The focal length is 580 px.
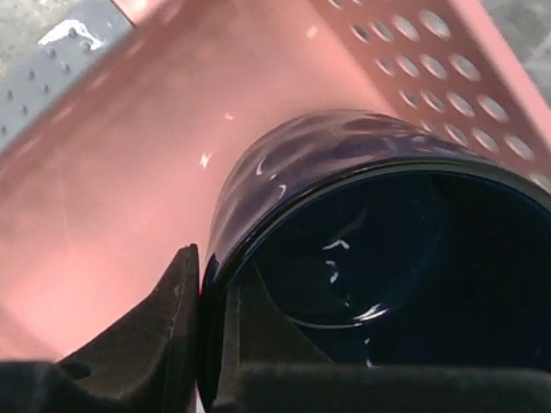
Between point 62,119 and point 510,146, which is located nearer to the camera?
point 510,146

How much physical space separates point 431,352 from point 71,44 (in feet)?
0.422

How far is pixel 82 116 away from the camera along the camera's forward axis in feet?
0.661

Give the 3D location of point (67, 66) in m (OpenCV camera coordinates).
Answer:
(-0.045, -0.030, 0.121)

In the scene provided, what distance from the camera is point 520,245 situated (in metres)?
0.147

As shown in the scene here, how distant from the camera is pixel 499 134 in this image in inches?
6.83

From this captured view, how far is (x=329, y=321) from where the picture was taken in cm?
19.1

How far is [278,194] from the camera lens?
0.118 m

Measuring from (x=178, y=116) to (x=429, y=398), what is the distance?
0.187 metres

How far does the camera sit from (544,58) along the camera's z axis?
0.243 meters

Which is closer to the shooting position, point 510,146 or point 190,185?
point 510,146

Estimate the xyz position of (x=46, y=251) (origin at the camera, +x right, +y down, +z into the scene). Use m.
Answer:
(-0.085, 0.017, 0.211)

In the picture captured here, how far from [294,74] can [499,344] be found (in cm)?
11.6

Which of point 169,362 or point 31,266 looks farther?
point 31,266

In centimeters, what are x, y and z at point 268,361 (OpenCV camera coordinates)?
(-0.1, 2.1, 8.0)

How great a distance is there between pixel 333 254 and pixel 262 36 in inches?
3.24

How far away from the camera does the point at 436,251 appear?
182 millimetres

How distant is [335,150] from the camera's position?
0.130 meters

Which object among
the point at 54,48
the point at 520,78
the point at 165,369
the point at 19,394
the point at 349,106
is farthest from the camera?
the point at 349,106

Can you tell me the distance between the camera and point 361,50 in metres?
0.205

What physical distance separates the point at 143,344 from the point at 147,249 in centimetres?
13.8

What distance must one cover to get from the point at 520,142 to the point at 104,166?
0.137 meters

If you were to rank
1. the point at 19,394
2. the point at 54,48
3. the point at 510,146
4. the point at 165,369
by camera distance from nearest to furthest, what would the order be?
the point at 19,394 < the point at 165,369 < the point at 54,48 < the point at 510,146
